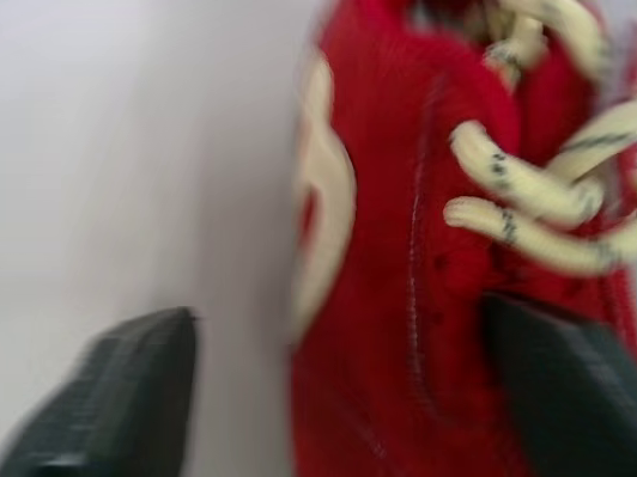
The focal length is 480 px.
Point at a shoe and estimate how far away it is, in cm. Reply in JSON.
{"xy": [447, 191], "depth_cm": 8.7}
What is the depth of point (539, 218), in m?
0.081
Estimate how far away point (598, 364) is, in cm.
6.5
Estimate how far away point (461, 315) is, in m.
0.091
